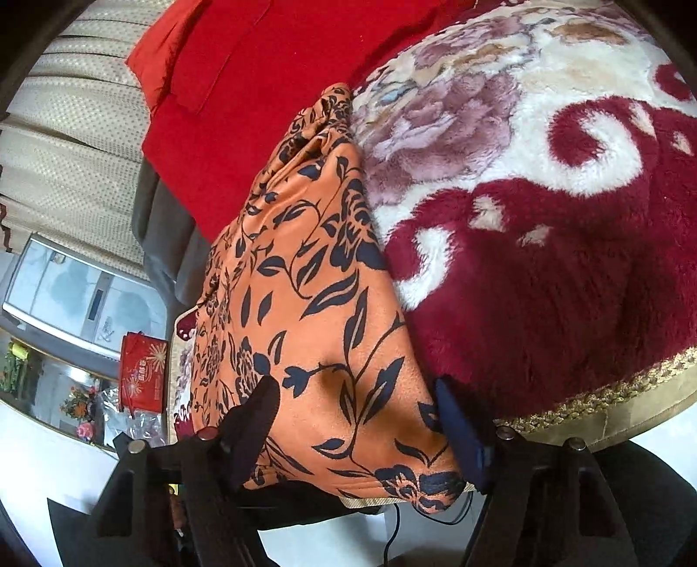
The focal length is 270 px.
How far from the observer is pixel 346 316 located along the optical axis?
148mm

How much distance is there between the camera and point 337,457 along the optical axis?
142 mm

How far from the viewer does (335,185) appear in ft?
0.642

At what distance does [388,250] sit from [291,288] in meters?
0.078

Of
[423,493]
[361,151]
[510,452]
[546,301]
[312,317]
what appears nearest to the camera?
[510,452]

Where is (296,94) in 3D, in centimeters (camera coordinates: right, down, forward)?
(-11.2, -40.8, 39.0)

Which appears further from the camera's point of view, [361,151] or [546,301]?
[361,151]

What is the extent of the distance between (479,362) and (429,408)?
3.0 cm

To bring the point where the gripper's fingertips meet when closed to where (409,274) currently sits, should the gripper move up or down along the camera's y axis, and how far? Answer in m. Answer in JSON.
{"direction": "up", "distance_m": 0.053}

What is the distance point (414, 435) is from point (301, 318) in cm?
10.1

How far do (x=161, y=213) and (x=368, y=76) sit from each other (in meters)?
0.849

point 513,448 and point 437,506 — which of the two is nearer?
point 513,448

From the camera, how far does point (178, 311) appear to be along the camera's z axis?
1001 millimetres

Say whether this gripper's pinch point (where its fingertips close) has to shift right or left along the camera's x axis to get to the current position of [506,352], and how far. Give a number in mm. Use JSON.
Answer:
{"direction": "right", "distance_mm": 63}

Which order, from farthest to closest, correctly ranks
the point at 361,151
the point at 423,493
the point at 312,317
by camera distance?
the point at 361,151 → the point at 312,317 → the point at 423,493

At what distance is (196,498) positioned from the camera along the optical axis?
0.046m

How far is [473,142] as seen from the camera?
0.121 meters

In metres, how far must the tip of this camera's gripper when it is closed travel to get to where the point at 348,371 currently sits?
0.012

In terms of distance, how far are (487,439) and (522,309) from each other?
5.5cm

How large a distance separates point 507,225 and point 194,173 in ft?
2.521

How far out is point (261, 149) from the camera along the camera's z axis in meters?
0.489

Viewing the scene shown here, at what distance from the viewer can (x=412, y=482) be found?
0.112m

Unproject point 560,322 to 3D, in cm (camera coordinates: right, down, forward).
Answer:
(8.1, 0.6, 8.2)

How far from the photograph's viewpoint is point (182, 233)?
77.0cm

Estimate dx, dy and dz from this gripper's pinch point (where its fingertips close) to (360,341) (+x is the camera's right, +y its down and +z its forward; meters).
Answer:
(0.002, -0.018, 0.009)

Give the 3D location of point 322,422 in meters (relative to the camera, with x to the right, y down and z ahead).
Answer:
(-0.018, 0.068, 0.145)
